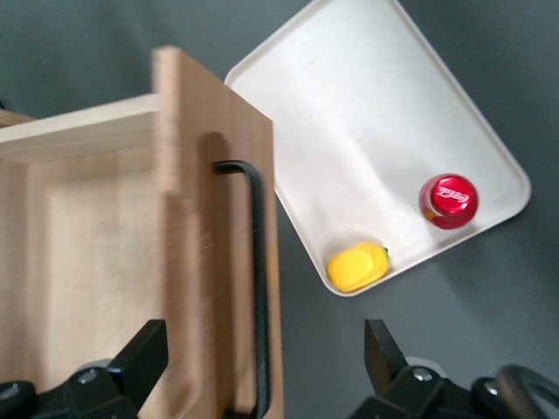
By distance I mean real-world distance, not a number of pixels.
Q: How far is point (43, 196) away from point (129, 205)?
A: 114 millimeters
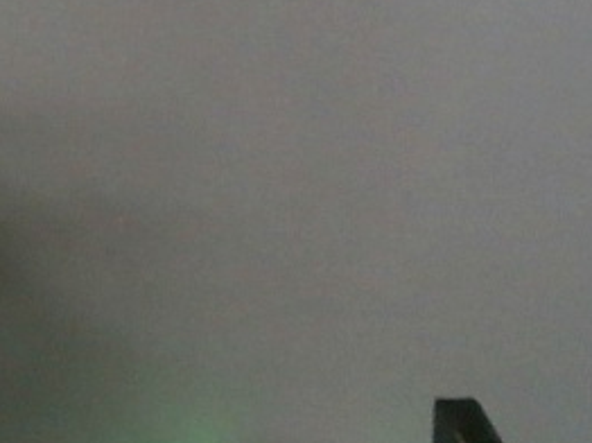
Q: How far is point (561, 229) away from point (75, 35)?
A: 380 millimeters
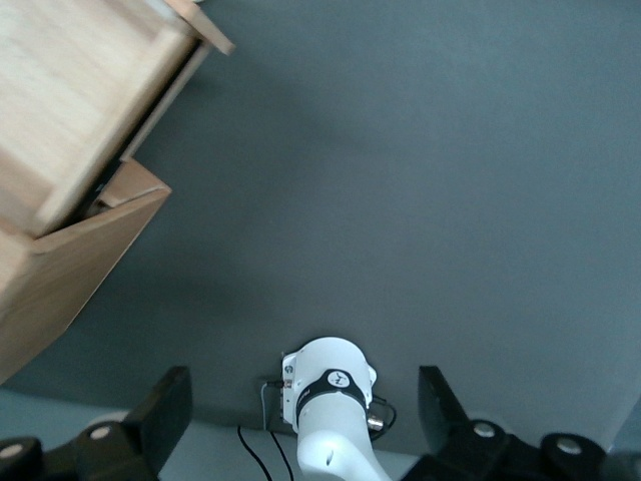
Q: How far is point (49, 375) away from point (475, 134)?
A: 903 millimeters
